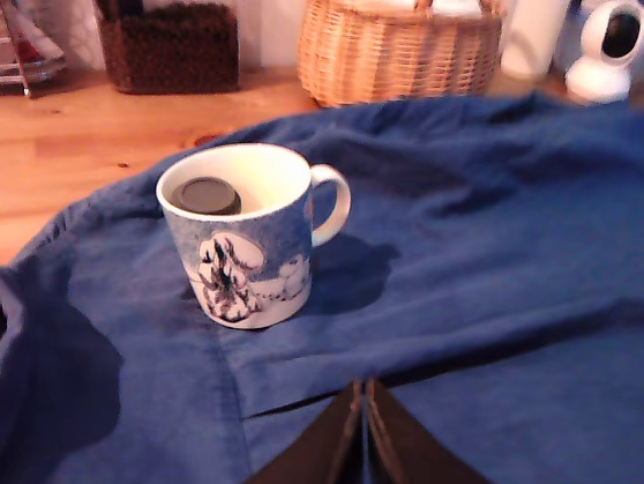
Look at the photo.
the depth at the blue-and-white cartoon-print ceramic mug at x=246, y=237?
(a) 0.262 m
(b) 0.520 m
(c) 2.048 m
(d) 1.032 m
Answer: a
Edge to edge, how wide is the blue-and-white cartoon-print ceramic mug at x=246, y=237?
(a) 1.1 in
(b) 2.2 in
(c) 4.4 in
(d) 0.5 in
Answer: c
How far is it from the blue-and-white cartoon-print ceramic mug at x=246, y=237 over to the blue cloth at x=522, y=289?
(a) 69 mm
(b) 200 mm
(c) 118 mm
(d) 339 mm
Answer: b
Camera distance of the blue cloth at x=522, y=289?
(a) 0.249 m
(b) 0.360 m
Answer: b
